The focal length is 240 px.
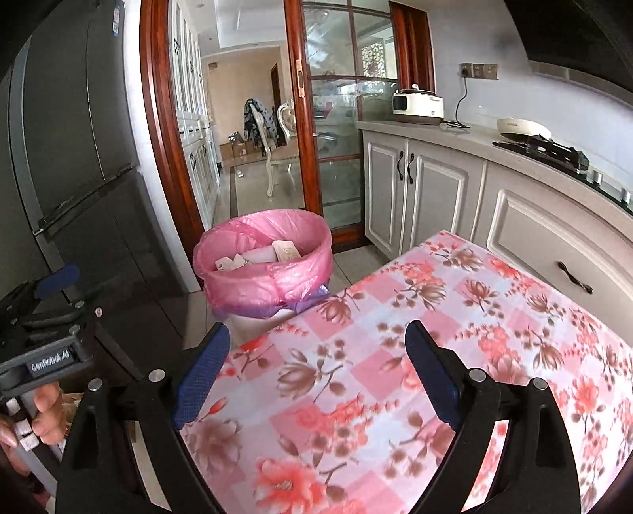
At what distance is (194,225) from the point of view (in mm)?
1208

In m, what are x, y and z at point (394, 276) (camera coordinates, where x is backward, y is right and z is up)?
(-0.405, 0.130, -0.027)

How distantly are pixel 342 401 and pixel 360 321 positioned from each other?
0.124m

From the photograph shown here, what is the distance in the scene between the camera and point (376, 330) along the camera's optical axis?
0.317m

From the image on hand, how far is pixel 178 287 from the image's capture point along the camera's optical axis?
1166mm

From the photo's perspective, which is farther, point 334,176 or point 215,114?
point 215,114

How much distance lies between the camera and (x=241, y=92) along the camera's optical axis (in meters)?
4.225

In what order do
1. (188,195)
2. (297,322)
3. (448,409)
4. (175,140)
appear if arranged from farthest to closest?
(188,195) → (175,140) → (297,322) → (448,409)

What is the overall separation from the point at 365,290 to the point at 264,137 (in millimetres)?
2316

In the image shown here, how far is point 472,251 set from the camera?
0.442m

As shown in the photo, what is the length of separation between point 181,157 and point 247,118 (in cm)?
149.6

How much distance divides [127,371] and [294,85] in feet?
4.686

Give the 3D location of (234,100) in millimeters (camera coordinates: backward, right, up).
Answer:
(-4270, -1847, 3529)

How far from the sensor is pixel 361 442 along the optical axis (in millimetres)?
196

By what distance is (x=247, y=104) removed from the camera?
2.079 m

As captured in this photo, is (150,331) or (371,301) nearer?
(371,301)

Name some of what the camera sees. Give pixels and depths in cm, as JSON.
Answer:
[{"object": "floral table", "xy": [396, 376], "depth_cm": 25.7}, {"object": "pink-lined bin", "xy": [264, 277], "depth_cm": 31.9}, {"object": "trash", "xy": [257, 254], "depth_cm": 48.2}]

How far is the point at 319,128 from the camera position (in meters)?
1.225
